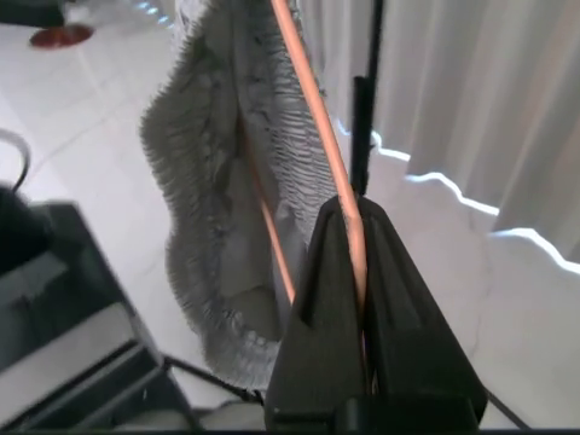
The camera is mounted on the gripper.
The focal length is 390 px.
- nearer the camera, the spot at column 123, row 232 or the spot at column 451, row 80: The spot at column 451, row 80.
- the spot at column 574, row 250 z-depth: 120 cm.
- camera proximity the spot at column 7, row 77 vs the spot at column 9, row 168: The spot at column 9, row 168.
